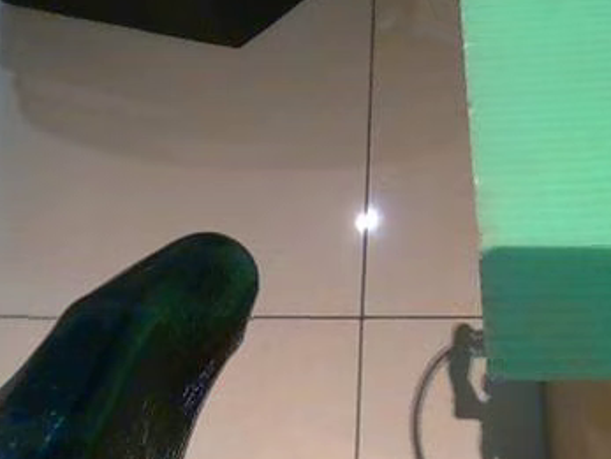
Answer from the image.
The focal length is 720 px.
(1) Point (166, 426) or point (92, 78), which one's closer?
Solution: point (166, 426)
(2) For this image, determine the depth of point (534, 183).
Solution: 13.2 centimeters
(3) Is point (344, 433) located more distant from the camera compared to point (411, 102)? (Y/N)
Solution: N
(4) Point (11, 282) is how far from the camera?
Solution: 82.9 centimeters
(5) What distance is there between point (166, 426) and point (344, 433)?
Solution: 63.0 centimeters
(6) How far from the camera would you say point (353, 58) is?
Solution: 83.0 centimeters
(7) what's the real distance point (353, 58) to point (534, 183)
Solution: 72.4 centimeters
